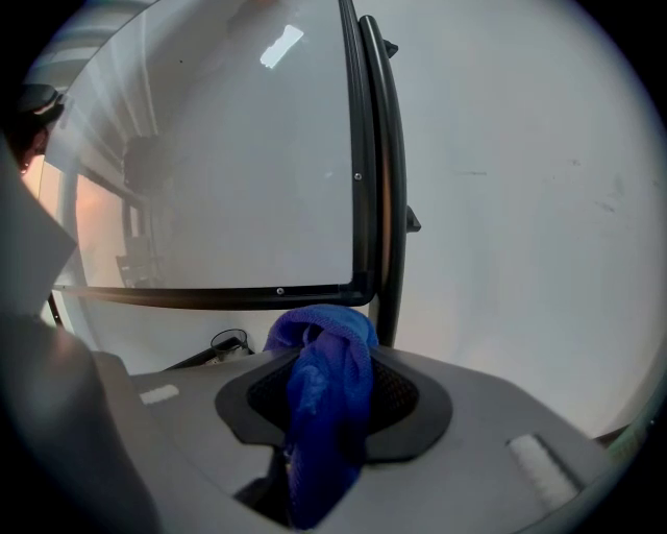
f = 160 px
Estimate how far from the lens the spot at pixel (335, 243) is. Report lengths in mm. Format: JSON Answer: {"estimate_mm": 126}
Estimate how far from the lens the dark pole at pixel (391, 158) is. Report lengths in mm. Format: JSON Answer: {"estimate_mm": 102}
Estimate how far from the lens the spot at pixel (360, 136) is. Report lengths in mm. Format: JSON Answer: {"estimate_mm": 103}
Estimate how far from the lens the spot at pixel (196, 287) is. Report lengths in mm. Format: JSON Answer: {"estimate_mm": 121}
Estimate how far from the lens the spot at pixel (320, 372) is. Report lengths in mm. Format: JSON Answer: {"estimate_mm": 80}
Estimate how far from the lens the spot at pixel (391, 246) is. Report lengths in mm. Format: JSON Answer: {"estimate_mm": 117}
